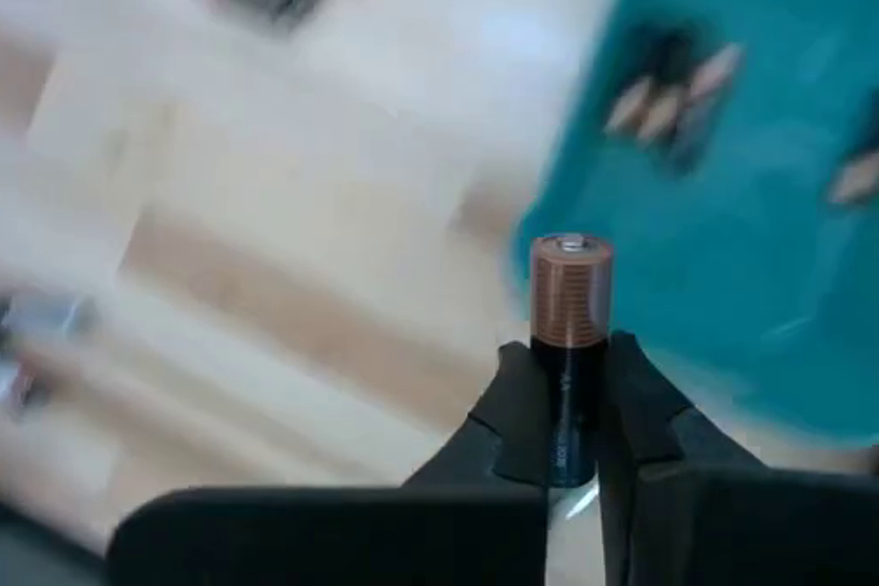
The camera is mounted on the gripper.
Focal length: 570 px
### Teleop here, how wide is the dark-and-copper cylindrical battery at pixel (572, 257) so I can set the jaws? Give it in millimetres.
~11 millimetres

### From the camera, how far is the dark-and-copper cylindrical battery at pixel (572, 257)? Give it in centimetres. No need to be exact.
~9 centimetres

